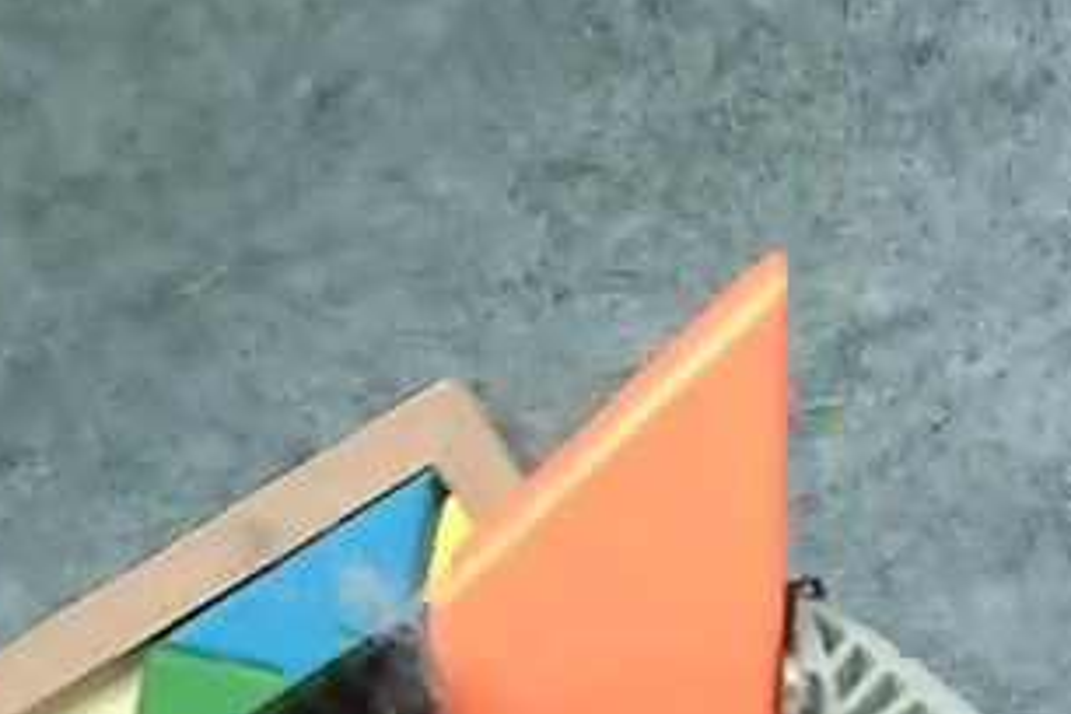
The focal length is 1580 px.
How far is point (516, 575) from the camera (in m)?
0.116
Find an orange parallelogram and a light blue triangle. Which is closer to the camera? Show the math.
Orange parallelogram: pixel (607, 617), depth ≈ 11.4 cm
Light blue triangle: pixel (271, 635), depth ≈ 23.0 cm
Comparison: 11.4 < 23.0
Answer: orange parallelogram
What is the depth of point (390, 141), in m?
0.237
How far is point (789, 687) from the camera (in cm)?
11.4
